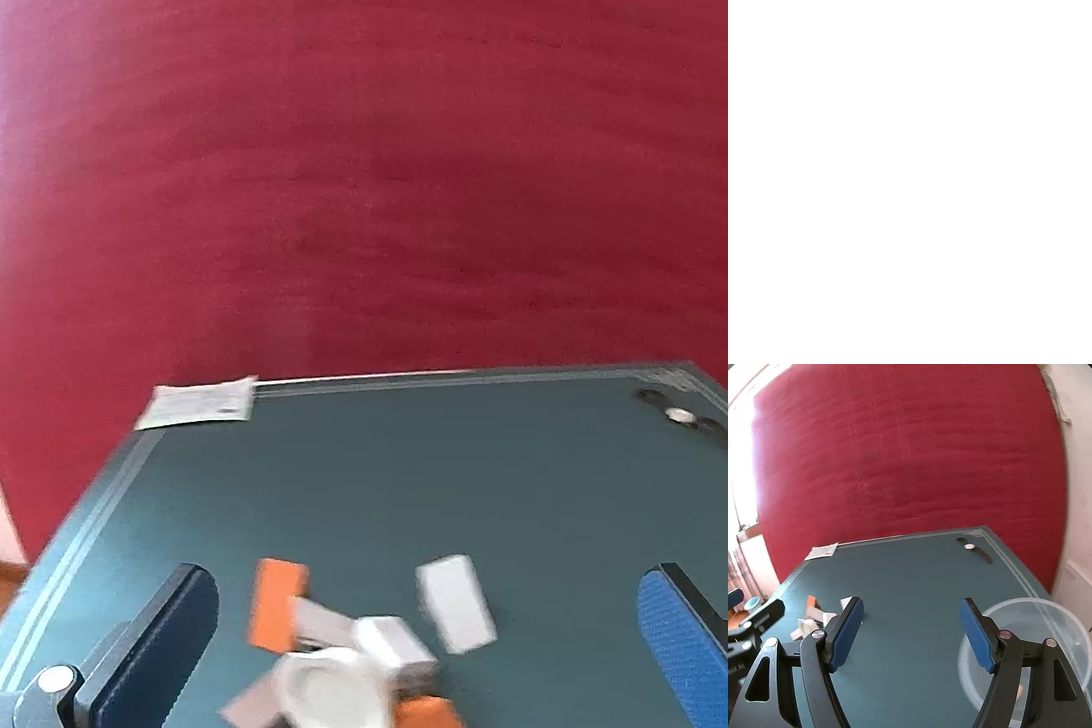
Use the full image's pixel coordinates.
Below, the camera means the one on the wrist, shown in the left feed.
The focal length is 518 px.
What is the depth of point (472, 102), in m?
0.57
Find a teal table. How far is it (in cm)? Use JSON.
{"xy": [513, 499], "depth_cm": 43.8}
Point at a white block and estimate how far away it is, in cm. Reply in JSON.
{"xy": [456, 604], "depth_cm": 30.5}
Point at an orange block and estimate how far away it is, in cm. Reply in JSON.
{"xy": [279, 604], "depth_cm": 29.9}
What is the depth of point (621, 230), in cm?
64.7
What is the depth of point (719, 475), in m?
0.45
